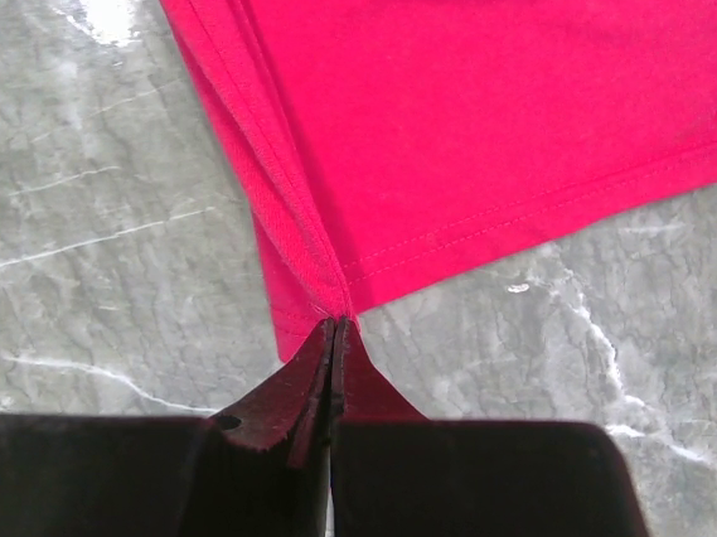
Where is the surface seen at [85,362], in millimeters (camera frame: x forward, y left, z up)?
(188, 105, -36)

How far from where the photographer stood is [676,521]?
0.248 metres

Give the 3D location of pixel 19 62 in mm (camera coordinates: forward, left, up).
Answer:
(160, 111, 67)

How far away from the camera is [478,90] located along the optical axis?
0.177 m

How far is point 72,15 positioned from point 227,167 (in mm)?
67

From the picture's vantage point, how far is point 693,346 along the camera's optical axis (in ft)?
0.728

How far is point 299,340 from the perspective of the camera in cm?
19.2

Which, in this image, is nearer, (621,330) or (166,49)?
(166,49)

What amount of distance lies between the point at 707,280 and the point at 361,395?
7.77 inches

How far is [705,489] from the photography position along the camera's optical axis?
245 millimetres

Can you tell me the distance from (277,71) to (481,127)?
75 mm

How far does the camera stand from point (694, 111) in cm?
19.0

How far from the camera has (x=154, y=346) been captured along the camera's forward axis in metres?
0.190

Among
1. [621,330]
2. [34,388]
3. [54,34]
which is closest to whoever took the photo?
[54,34]

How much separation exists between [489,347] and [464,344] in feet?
0.037

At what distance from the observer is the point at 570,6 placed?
6.86 inches

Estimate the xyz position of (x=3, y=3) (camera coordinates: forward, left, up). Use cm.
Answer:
(15.5, 11.3, 8.4)

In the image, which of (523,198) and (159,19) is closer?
(159,19)

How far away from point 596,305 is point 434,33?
12.9cm

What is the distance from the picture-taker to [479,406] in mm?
216

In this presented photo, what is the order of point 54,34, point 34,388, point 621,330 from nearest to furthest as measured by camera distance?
point 54,34
point 34,388
point 621,330

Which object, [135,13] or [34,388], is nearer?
[135,13]

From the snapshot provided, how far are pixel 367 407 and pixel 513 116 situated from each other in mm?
137
